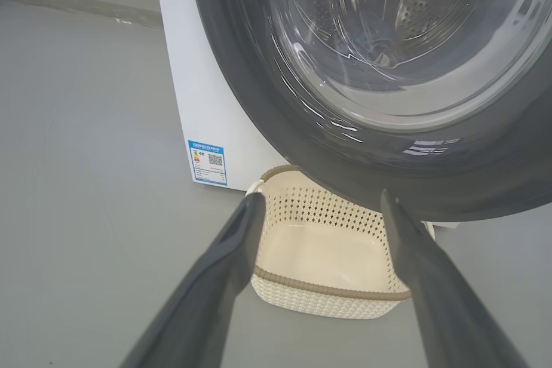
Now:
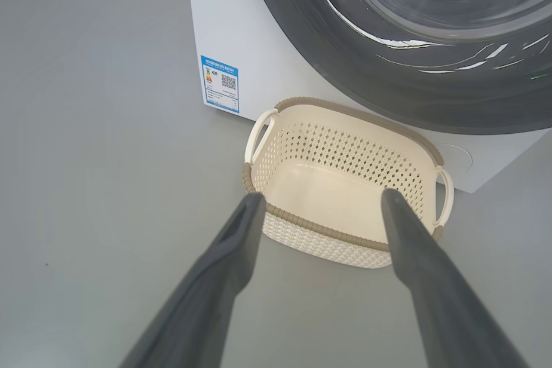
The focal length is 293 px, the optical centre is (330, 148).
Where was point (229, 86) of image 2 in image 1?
[216, 163]
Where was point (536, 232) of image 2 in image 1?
[520, 255]
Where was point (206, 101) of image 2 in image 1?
[195, 179]
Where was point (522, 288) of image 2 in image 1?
[517, 314]
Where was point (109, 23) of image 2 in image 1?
[96, 116]
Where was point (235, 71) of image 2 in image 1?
[220, 150]
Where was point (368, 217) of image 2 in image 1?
[361, 268]
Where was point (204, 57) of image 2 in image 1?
[190, 141]
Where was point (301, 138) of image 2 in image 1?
[288, 201]
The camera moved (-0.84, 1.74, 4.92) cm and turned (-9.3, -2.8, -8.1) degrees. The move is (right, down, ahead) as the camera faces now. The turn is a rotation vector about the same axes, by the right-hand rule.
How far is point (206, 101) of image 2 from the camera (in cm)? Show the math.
Same point in image 1: (195, 179)
Lens distortion: small
Corrected for the turn = (195, 179) rotated by (9.3, 2.8, 8.1) degrees = (212, 113)
Disparity in y = 113 - 101 = 12 px
Pixels from centre = 113 - 148 = -35 px
Depth = (focal length * move down - pixels from centre * move ahead) / disparity = (293 * 1.74 - (-35) * 4.92) / 12 = (509.82 - (-172.2)) / 12 = 682.02 / 12 = 56.8 cm
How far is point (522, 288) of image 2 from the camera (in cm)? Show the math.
Same point in image 1: (517, 314)
Lens distortion: too large to triangulate
Depth ≈ 50.8 cm
